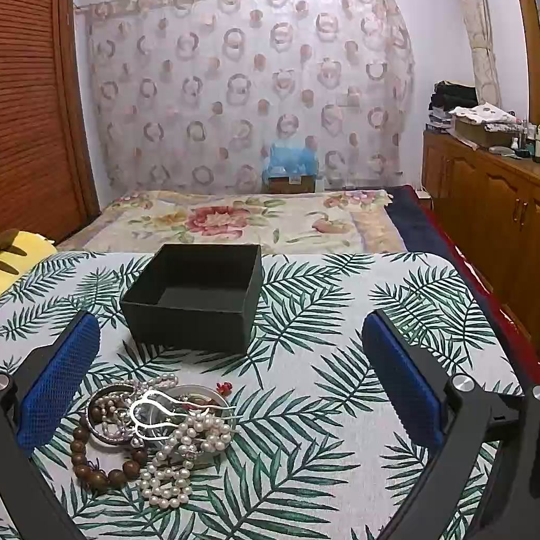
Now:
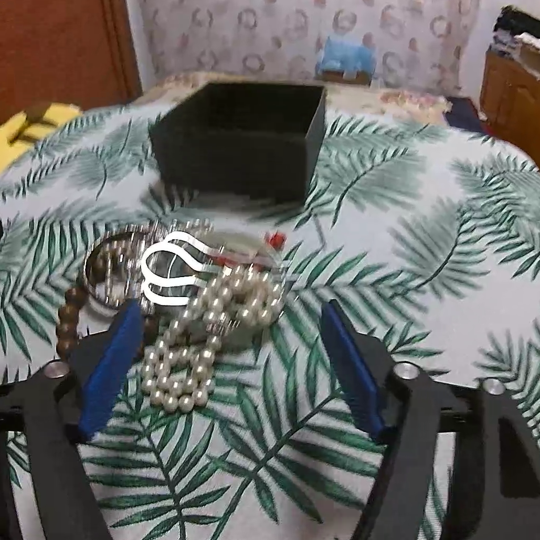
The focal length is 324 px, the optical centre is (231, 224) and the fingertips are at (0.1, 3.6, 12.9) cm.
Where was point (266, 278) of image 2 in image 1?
[219, 420]
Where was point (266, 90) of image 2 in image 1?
[211, 253]
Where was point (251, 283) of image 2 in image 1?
[209, 424]
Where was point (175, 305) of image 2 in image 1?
[157, 439]
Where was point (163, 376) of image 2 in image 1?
[156, 487]
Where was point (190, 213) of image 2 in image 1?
[158, 367]
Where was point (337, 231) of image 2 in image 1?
[271, 374]
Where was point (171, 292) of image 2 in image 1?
[153, 431]
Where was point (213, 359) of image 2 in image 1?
[188, 474]
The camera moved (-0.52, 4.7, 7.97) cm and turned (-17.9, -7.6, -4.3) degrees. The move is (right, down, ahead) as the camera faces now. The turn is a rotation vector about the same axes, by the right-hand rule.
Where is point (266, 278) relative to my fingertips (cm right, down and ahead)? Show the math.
Same point in image 1: (219, 420)
Lens distortion: too large to triangulate
Estimated depth ≈ 16.9 cm
Right of the camera = (x − centre x) × depth / focal length = (266 − 231) × 16.9 / 324 = 1.8 cm
Down from the camera = (y − centre y) × depth / focal length = (278 − 224) × 16.9 / 324 = 2.8 cm
Offset = (right, down, depth) − fingertips = (1.8, 2.8, 16.9) − (0.1, 3.6, 12.9) = (1.7, -0.8, 4.0) cm
Between the fingers? no
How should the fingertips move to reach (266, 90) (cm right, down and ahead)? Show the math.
Same point in image 1: (211, 253)
Lens distortion: too large to triangulate
Estimated depth ≈ 31.1 cm
Right of the camera ≈ 3.6 cm
Down from the camera ≈ -13.8 cm
Offset = (right, down, depth) − fingertips = (3.6, -13.8, 31.1) − (0.1, 3.6, 12.9) = (3.5, -17.4, 18.2) cm
Between the fingers? no
